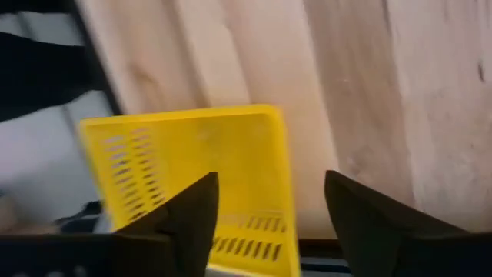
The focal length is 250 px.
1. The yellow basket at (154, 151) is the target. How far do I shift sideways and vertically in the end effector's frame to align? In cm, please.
left by 10 cm, down by 4 cm
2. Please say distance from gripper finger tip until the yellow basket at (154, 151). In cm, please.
approx. 16 cm
